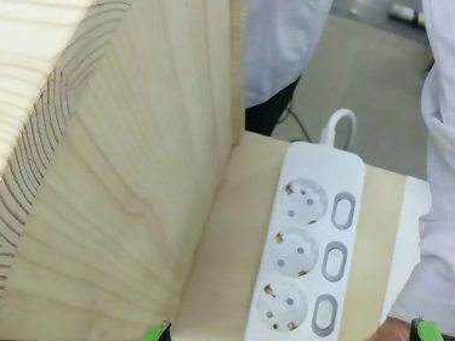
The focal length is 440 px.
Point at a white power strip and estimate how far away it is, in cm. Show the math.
Pixel: (296, 312)
Edges: (264, 245), (351, 263)
Span in the image = sqrt((351 - 264)^2 + (263 - 245)^2) = 89 px
Physical span ≈ 6.8 cm
Distance from the camera = focal length * physical span / span in the image = 440 * 6.8 / 89 = 33.6 cm
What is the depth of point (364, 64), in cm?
157.4
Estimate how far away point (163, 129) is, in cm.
18.1
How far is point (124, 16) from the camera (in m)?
0.109
